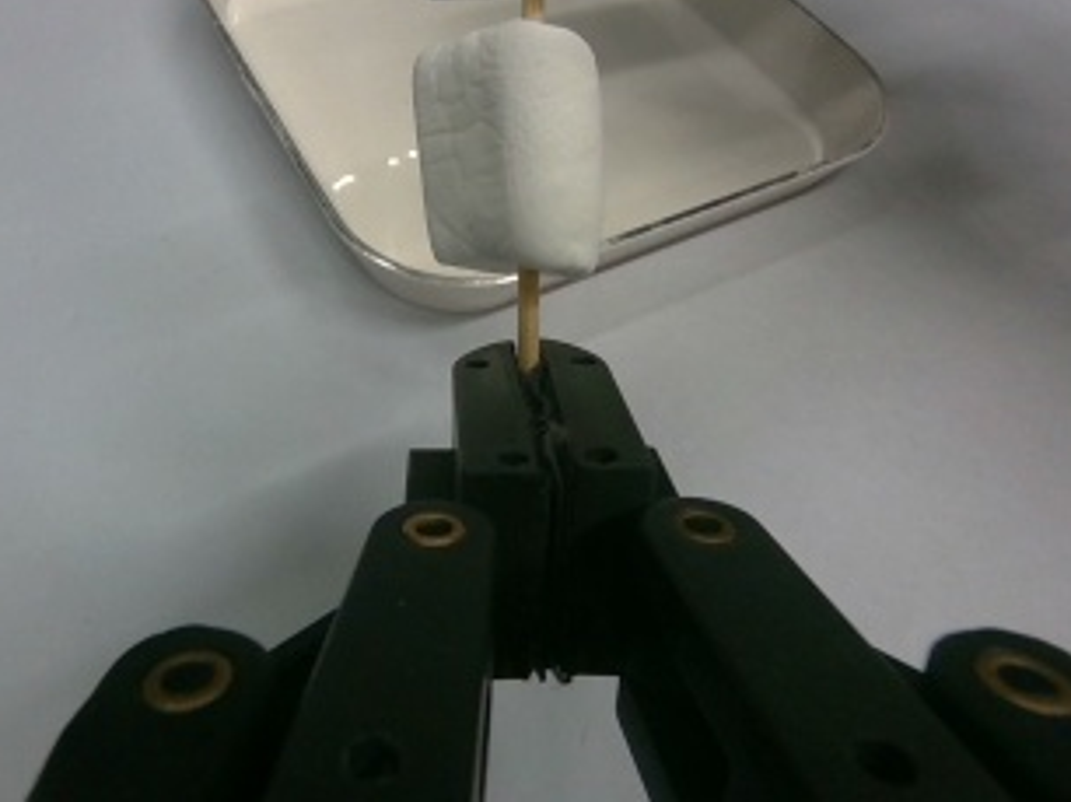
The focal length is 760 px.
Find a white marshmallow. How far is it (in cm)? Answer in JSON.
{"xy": [505, 82], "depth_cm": 9.4}
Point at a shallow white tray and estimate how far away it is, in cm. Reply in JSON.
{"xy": [743, 99], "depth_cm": 21.5}
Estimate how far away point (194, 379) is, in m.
0.156
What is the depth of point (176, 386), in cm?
15.5
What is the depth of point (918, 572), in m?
0.148
